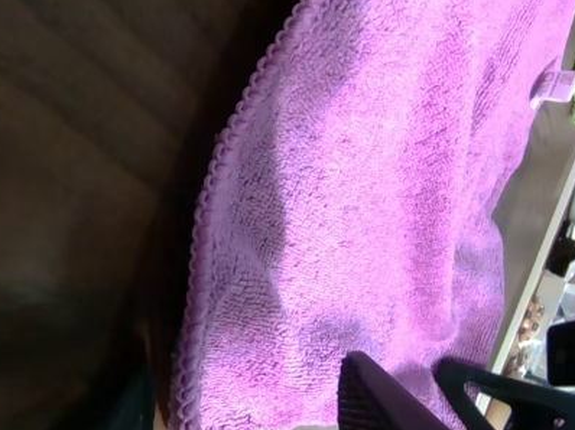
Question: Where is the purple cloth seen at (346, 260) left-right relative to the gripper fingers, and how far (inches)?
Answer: Roughly 1.3 in to the right.

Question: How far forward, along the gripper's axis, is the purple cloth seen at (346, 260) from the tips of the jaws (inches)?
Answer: 1.9 in ahead.

